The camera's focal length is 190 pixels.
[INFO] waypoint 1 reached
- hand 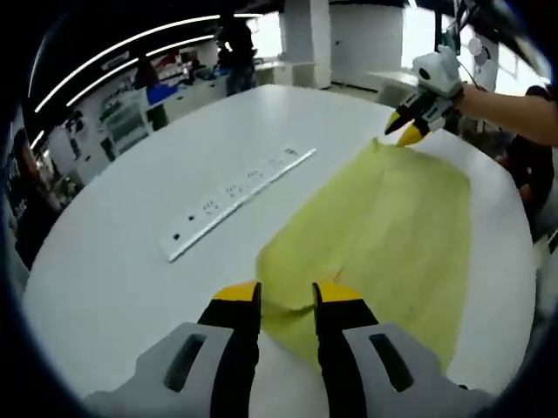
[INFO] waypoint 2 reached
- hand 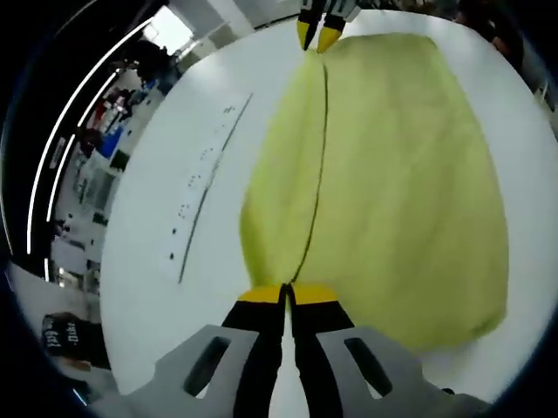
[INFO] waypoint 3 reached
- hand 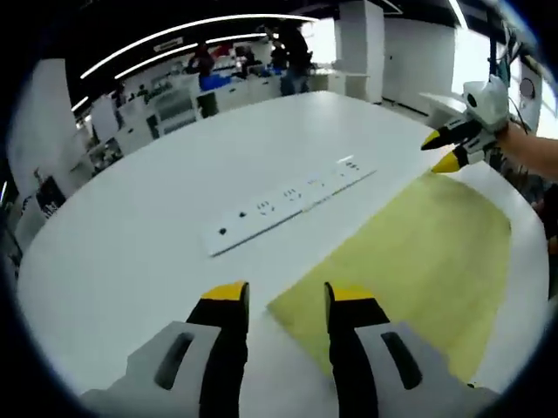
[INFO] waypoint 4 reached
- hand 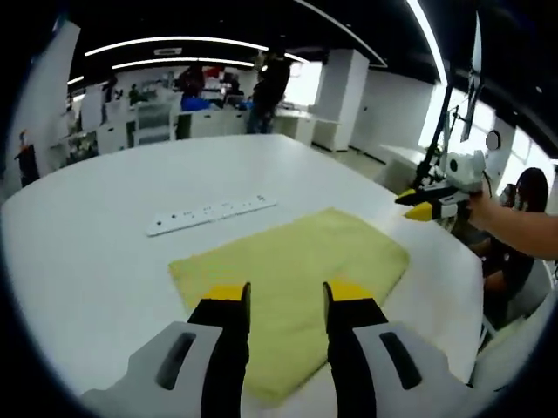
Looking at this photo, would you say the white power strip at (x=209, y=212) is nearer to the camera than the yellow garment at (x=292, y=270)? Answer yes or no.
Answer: no
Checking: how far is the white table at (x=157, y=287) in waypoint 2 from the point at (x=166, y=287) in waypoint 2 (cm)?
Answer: Going straight from the white table at (x=157, y=287) in waypoint 2 to the point at (x=166, y=287) in waypoint 2 covers 2.8 cm.
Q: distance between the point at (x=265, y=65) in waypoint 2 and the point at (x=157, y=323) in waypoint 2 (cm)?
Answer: The real-world distance between the point at (x=265, y=65) in waypoint 2 and the point at (x=157, y=323) in waypoint 2 is approximately 46.2 cm.
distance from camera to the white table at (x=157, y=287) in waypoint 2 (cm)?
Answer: The z-distance from the camera to the white table at (x=157, y=287) in waypoint 2 is 19.9 cm.
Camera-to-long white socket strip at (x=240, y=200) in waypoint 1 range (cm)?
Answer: The range from the camera to the long white socket strip at (x=240, y=200) in waypoint 1 is 24.1 cm.
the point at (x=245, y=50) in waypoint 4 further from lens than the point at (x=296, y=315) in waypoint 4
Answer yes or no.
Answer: yes
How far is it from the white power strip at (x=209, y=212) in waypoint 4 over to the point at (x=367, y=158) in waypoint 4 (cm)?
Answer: The white power strip at (x=209, y=212) in waypoint 4 and the point at (x=367, y=158) in waypoint 4 are 471.7 cm apart.
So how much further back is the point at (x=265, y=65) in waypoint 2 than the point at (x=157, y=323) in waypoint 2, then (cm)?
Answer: The distance from the camera to the point at (x=265, y=65) in waypoint 2 minus the distance to the point at (x=157, y=323) in waypoint 2 comes out to 8.1 cm.
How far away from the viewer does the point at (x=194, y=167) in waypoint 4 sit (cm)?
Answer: The point at (x=194, y=167) in waypoint 4 appears at a camera distance of 48.9 cm.
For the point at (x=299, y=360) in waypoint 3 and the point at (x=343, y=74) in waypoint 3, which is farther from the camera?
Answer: Ranking the point at (x=299, y=360) in waypoint 3 and the point at (x=343, y=74) in waypoint 3 by depth, the farther comes out as the point at (x=343, y=74) in waypoint 3.
